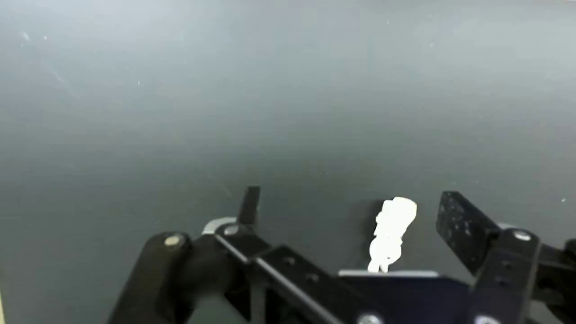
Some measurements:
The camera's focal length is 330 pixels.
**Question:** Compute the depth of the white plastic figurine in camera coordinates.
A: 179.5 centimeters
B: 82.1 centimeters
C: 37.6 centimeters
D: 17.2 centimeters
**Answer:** C

